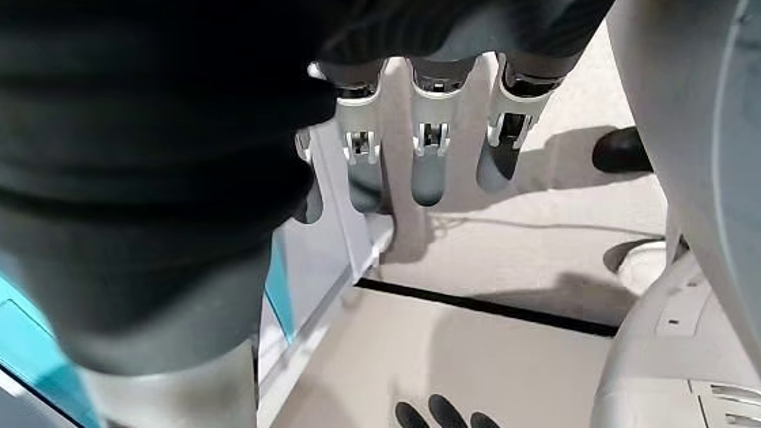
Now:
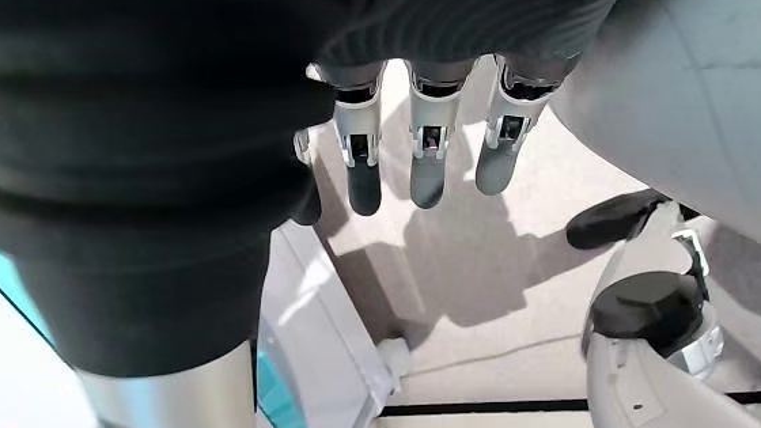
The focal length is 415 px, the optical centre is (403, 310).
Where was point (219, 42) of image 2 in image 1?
on the gripper
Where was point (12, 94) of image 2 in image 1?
on the gripper
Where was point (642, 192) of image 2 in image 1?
hidden
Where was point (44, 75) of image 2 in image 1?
on the gripper
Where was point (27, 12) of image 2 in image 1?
on the gripper
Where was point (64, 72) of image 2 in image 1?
on the gripper
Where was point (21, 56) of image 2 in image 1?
on the gripper
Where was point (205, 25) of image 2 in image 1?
on the gripper
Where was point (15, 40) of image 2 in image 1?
on the gripper
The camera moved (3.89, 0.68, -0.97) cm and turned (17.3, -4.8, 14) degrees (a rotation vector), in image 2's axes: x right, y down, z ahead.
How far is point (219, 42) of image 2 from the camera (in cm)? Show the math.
In image 1: it moves with the camera, so can't triangulate
Depth ≈ 4.3 cm
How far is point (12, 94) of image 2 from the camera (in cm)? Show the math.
In image 1: it moves with the camera, so can't triangulate
Depth ≈ 4.0 cm
